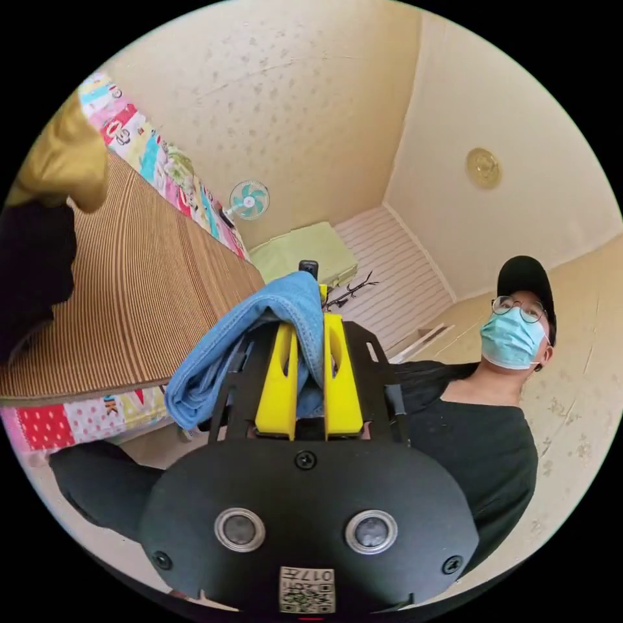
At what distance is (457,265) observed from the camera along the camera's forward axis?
2205mm

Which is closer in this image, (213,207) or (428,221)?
(213,207)

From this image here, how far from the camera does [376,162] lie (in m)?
1.787

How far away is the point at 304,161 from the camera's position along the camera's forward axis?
4.738 ft

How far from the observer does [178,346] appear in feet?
1.308

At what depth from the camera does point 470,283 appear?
210.9 centimetres

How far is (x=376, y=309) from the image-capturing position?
274.7 centimetres

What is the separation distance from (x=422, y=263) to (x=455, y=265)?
642 millimetres

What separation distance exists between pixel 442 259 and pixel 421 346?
1.643m

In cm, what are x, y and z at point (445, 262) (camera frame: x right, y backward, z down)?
(213.0, -244.2, -90.1)

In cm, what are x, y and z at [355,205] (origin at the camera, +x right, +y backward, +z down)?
(64.2, -254.1, -178.9)

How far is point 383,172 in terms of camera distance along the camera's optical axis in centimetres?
202.1

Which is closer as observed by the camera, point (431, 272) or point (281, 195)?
point (281, 195)

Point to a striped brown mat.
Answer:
(142, 285)

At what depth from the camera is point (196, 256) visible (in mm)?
694

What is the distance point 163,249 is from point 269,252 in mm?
1950

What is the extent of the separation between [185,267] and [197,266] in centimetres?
9.9

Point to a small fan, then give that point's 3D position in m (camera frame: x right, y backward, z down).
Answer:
(248,200), at (-0.589, -1.345, -1.034)

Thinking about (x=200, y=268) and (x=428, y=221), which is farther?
(x=428, y=221)

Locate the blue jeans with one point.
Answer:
[220,350]
